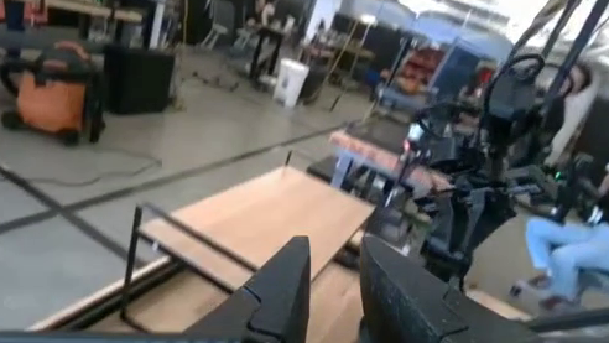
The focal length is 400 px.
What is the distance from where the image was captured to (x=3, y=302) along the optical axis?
1.461 m

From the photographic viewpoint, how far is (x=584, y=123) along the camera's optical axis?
12.922 ft

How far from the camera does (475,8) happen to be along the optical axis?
4.251 meters

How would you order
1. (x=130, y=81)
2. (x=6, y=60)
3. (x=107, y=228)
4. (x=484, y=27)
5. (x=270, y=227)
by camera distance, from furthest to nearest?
(x=484, y=27) > (x=130, y=81) > (x=6, y=60) > (x=107, y=228) > (x=270, y=227)

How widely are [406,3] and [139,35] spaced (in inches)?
112.29

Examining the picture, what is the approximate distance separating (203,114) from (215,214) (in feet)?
13.327

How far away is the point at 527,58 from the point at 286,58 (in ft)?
15.654

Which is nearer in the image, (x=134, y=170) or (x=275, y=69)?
(x=134, y=170)

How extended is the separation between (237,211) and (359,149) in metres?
1.283

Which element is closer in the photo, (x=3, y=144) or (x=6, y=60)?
(x=3, y=144)

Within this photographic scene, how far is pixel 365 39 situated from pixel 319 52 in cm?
58.2

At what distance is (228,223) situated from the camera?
0.531 metres

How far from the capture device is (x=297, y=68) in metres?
4.945

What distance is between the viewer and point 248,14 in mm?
5098

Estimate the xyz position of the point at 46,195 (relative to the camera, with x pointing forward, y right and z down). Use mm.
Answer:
(2173, -1416, 130)

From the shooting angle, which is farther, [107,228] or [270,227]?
[107,228]

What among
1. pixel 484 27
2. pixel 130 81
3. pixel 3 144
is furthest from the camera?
pixel 484 27

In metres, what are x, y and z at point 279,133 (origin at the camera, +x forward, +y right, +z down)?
(4.591, -0.292, -0.433)

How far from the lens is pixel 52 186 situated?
2272mm

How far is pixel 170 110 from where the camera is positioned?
163.80 inches

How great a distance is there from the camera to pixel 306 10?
4902 mm

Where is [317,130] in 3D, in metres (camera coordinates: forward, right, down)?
(4.740, 0.149, -0.476)

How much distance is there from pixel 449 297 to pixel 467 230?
0.502 m
